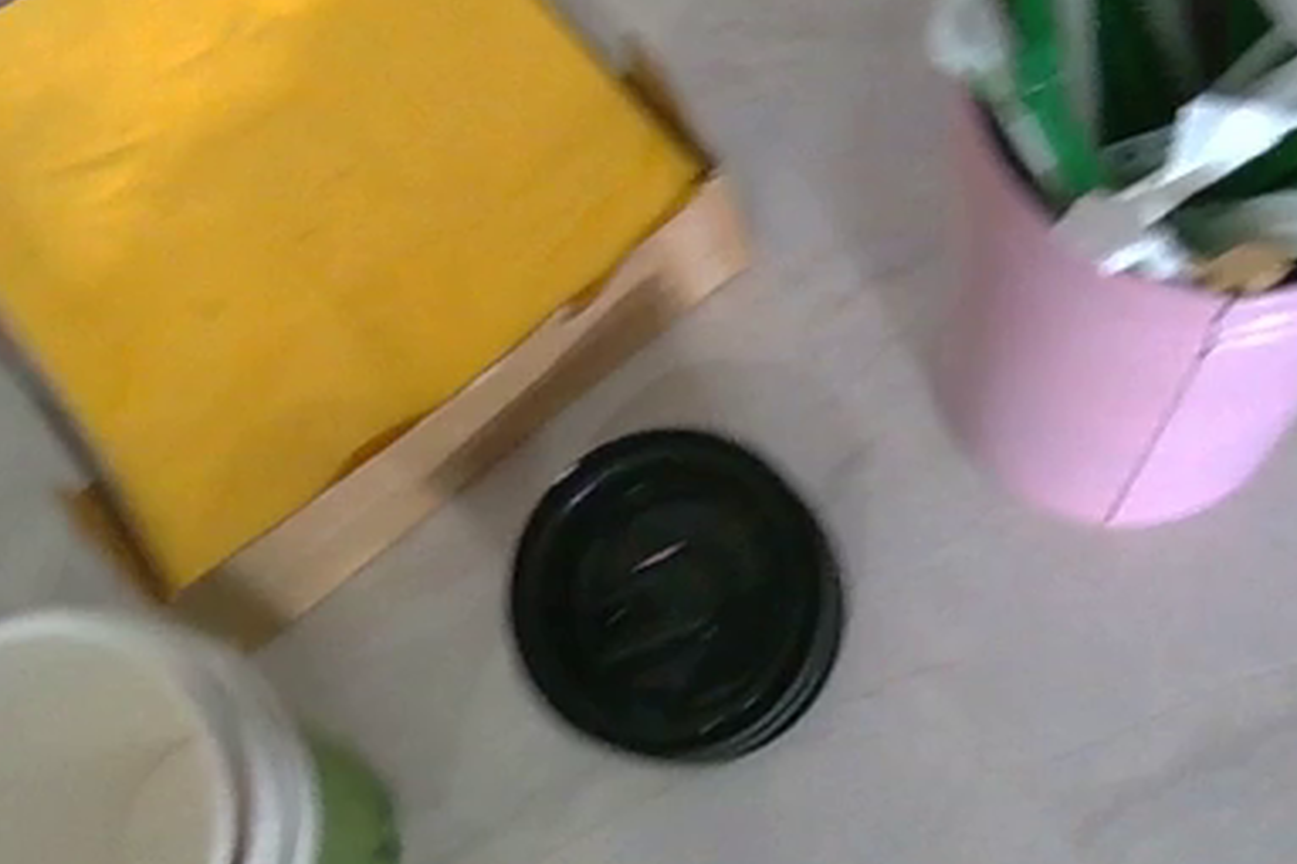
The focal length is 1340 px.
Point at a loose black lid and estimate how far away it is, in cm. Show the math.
Location: (678, 594)
Opposite edges: (557, 482), (794, 720)
Apparent span = sqrt((794 - 557)^2 + (720 - 482)^2) = 336 px
Real span ≈ 9.2 cm
Depth = focal length * real span / apparent span = 1340 * 9.2 / 336 = 36.7 cm
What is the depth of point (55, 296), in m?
0.42
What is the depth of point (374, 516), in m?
0.40
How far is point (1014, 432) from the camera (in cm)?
35.0
